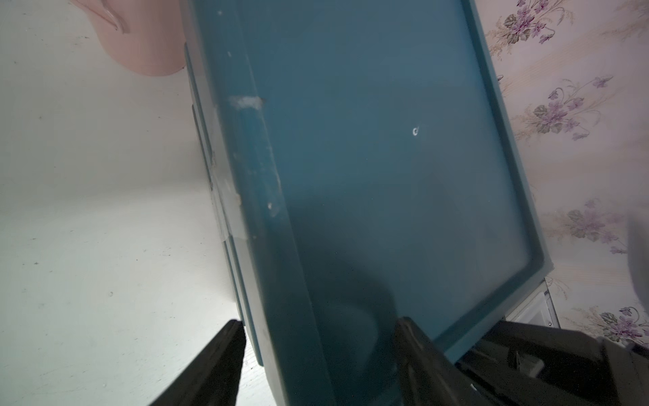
How long would a straight line from the surface at (x=450, y=245) to the pink cup seen at (x=140, y=38) be? No need to be exact. Say it as you would aloud.
Answer: three hundred thirteen millimetres
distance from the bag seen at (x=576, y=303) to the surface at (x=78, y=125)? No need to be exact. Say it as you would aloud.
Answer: not visible
